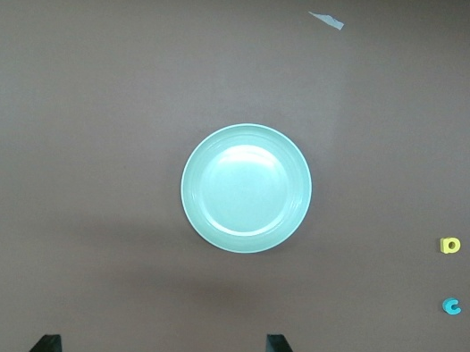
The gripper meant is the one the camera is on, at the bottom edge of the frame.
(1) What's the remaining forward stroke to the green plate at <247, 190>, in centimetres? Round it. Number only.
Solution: 39
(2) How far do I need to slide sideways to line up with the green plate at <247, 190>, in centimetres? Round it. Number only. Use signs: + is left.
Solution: -11
